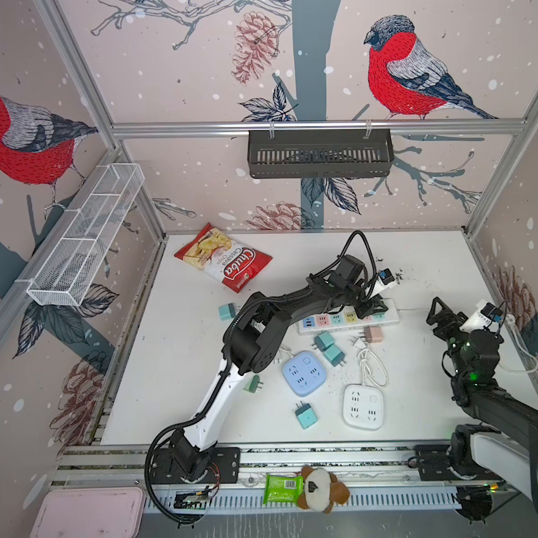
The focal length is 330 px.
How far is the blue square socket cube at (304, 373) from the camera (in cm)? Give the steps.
Edge pixels: (289, 385), (319, 361)
Physical size ≈ 10.1 cm
Size in pixels = √((319 - 289)² + (385 - 361)²) = 38 px
Distance = focal length · physical size / size in pixels = 330 · 10.1 / 38 = 87.7 cm
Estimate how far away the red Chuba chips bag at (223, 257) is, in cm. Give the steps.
Edge pixels: (212, 276), (234, 238)
Physical size ≈ 15.5 cm
Size in pixels = √((234 - 212)² + (276 - 238)²) = 44 px
Distance = focal length · physical size / size in pixels = 330 · 15.5 / 44 = 116.2 cm
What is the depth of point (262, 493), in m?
0.715
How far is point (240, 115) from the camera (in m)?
0.935
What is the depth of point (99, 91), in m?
0.874
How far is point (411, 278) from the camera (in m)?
1.093
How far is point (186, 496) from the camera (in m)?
0.723
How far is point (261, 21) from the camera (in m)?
0.780
